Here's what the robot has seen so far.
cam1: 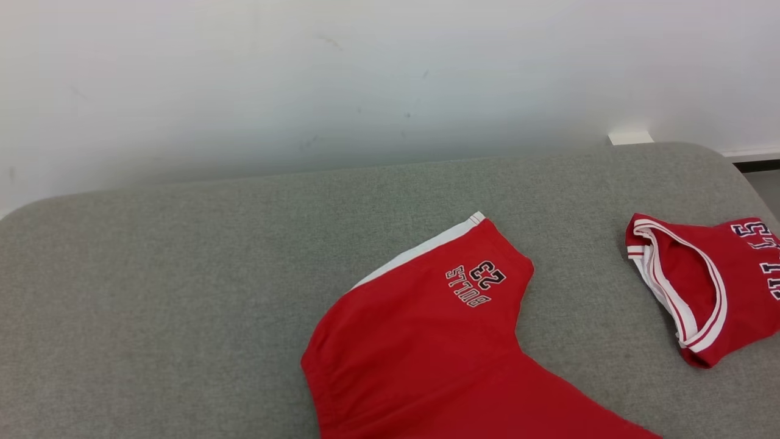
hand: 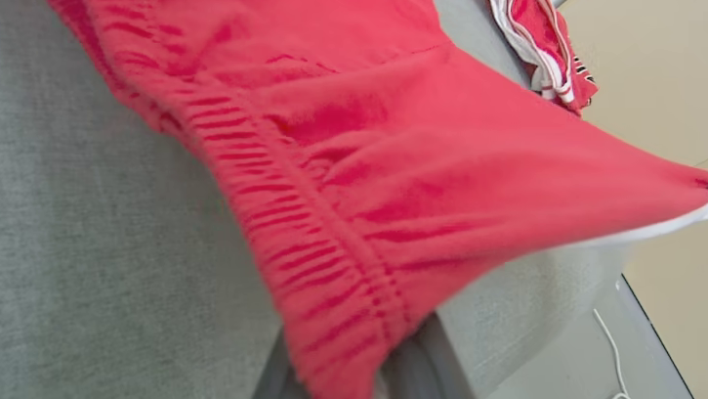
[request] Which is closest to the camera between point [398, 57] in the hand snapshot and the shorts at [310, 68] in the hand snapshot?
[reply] shorts at [310, 68] in the hand snapshot
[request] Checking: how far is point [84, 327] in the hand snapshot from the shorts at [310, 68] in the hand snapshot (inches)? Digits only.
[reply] 4.0
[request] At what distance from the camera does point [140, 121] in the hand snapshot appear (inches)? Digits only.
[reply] 6.3
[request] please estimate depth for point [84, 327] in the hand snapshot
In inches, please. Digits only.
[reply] 5.2
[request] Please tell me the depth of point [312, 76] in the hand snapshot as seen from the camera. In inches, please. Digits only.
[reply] 6.2
